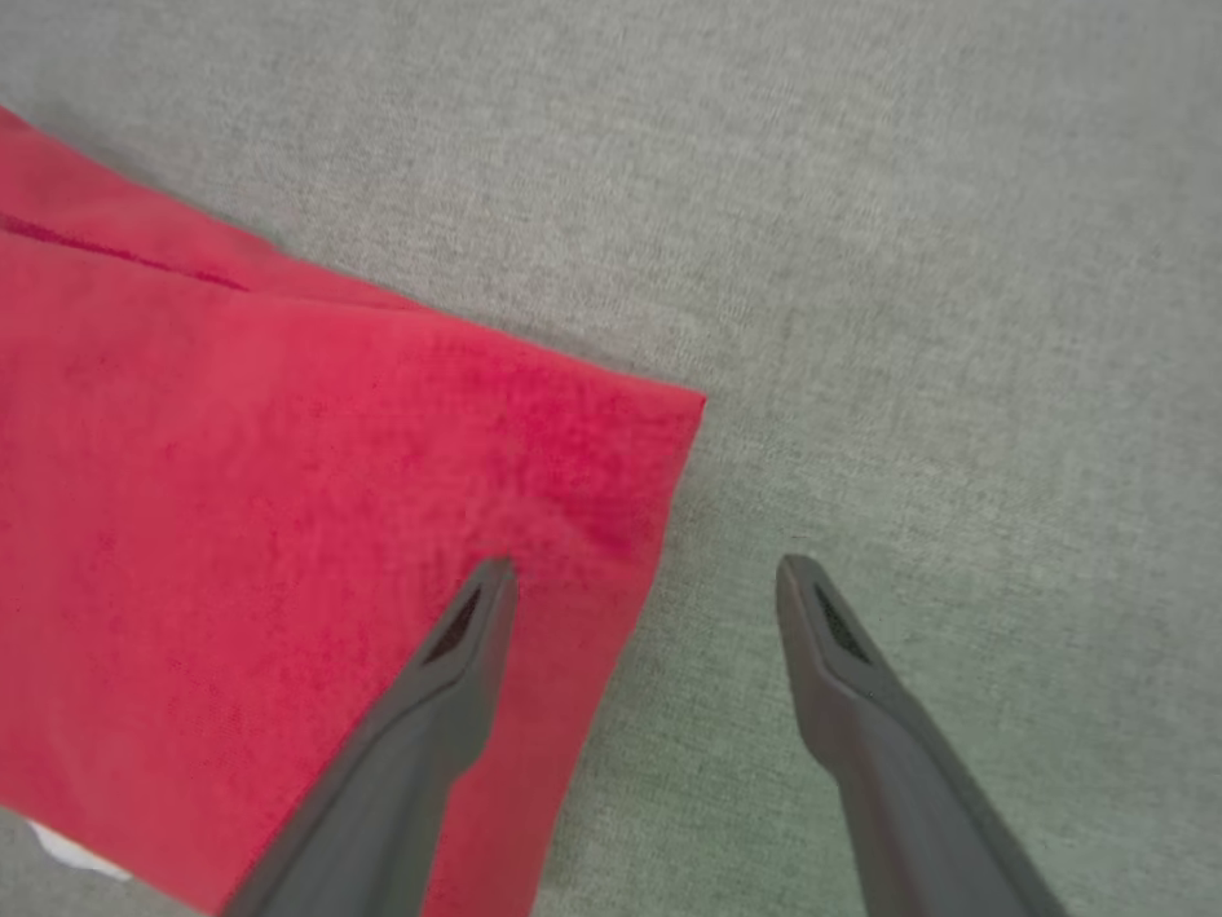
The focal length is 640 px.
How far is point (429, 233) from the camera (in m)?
0.16
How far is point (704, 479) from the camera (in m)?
0.15
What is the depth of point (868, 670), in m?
0.08
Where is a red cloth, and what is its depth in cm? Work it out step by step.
Location: (192, 542)
Opposite edges: (42, 825), (294, 259)
Apparent size = √((294 − 42)² + (825 − 259)²) = 620 px
True size ≈ 13.2 cm
Depth = focal length × true size / apparent size = 640 × 13.2 / 620 = 13.6 cm
